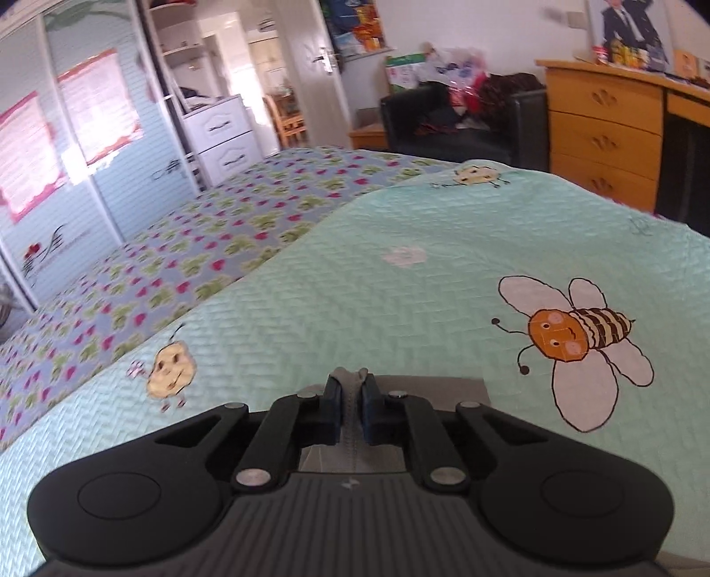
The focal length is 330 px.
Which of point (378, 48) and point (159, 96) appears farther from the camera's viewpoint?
point (378, 48)

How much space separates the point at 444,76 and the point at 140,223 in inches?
72.27

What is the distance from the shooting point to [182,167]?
1651mm

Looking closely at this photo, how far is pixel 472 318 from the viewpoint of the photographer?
304 millimetres

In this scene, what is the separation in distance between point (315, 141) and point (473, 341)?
277.0 cm

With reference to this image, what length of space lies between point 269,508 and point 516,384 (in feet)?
0.79

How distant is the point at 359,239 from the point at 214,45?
11.246 ft

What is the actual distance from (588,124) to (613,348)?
3.127 ft

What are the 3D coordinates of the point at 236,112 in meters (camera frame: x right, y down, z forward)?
(-0.668, -1.128, 1.664)

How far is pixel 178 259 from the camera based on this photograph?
24.33 inches

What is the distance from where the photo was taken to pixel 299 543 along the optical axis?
1.74 inches

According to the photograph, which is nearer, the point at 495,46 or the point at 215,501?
the point at 215,501

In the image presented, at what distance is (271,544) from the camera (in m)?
0.04

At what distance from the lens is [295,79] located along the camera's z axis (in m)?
2.33

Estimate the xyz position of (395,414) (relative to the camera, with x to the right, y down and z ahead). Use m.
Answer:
(0.014, 0.035, 0.097)

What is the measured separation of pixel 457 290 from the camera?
339 mm

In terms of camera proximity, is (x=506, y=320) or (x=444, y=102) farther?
(x=444, y=102)

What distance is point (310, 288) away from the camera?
0.41m

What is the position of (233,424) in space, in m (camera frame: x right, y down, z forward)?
(-0.032, 0.034, 0.083)

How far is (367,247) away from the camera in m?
0.44

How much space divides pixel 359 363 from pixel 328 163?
0.69 m

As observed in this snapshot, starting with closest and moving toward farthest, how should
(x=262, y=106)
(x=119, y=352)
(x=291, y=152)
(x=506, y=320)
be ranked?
(x=506, y=320) → (x=119, y=352) → (x=291, y=152) → (x=262, y=106)

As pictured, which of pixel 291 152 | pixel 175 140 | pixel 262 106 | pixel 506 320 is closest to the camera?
pixel 506 320
